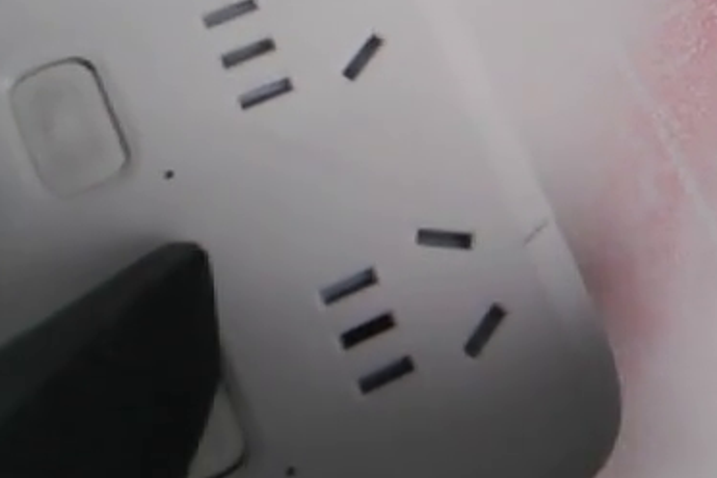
<question>If the switch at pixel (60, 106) were stacked directly on top of the power strip, which way would the switch have to shift sideways in the image: left or right?</question>
<answer>Right.</answer>
<question>Suppose the image is a map with north at the top. Is the switch north of the power strip?</question>
<answer>No.</answer>
<question>If a box is put right beside the power strip on its left-hand side in the picture, is it horizontally closer to the switch than the power strip is?</question>
<answer>Yes.</answer>
